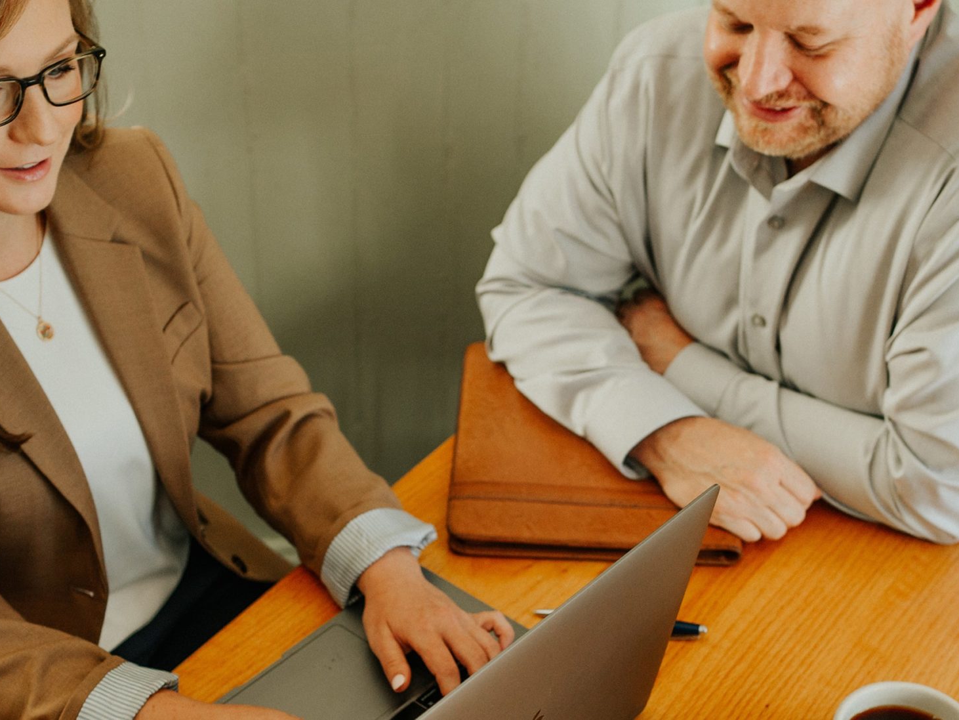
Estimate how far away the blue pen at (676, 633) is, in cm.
100.9
